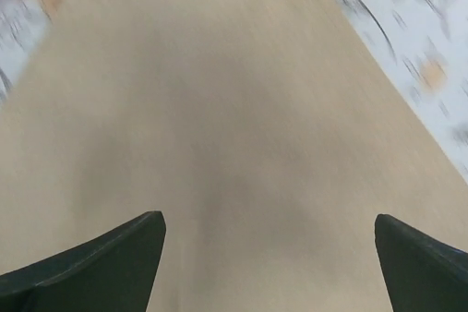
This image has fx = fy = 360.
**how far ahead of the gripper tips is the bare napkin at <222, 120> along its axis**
around 7.6 cm

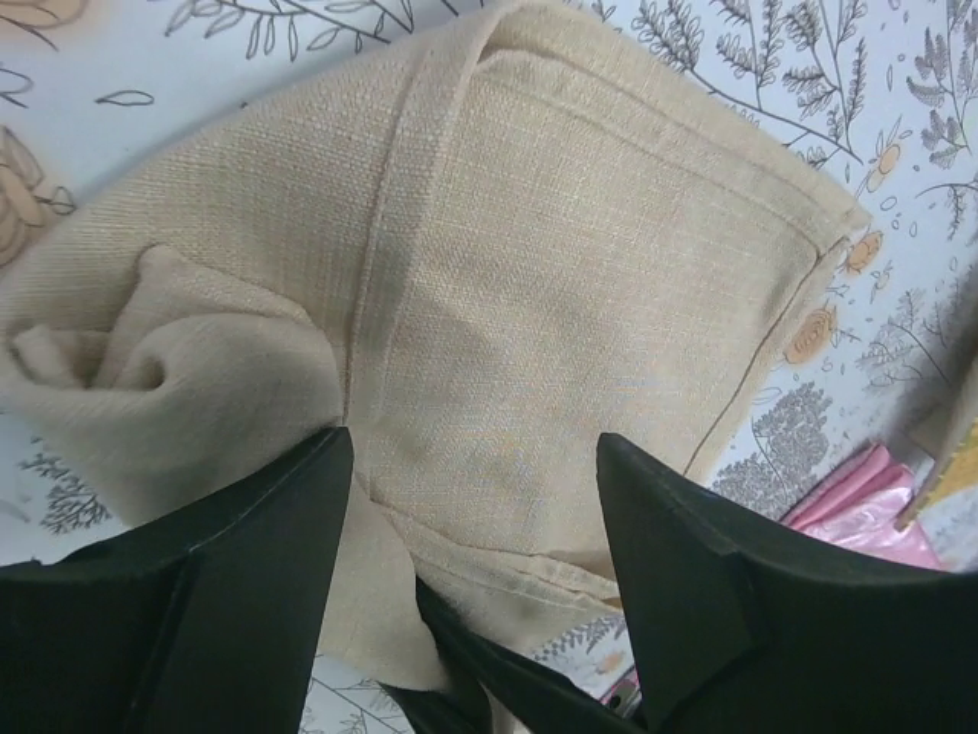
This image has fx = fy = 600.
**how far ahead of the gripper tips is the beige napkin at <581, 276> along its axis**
around 4.9 cm

